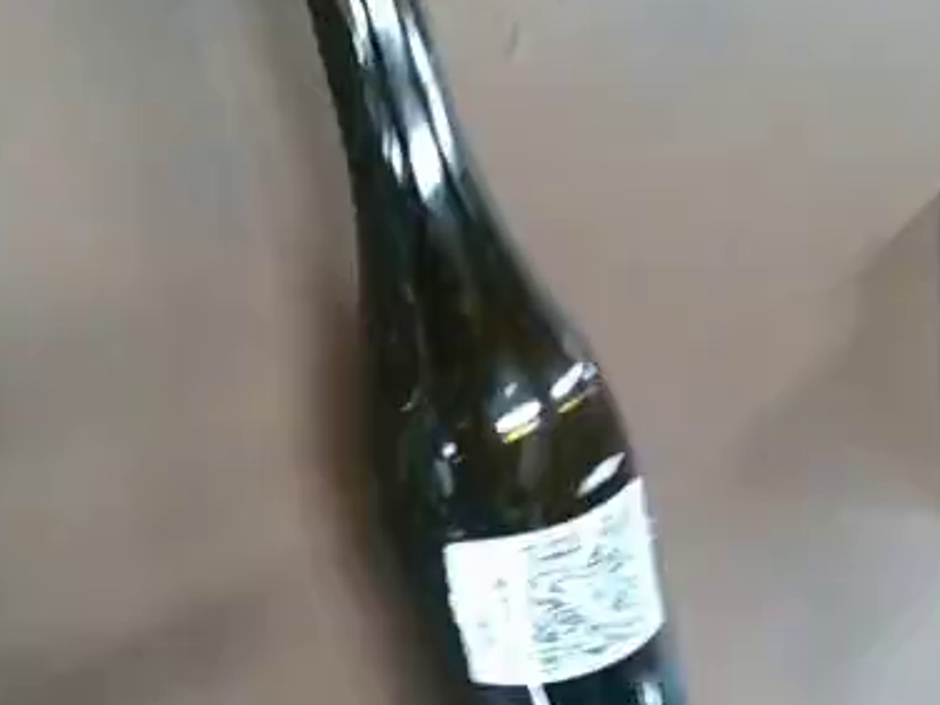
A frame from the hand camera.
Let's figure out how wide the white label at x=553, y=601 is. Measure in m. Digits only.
0.063

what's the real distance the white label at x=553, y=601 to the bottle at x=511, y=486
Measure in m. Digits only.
0.036

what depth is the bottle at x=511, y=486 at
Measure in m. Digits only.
0.268

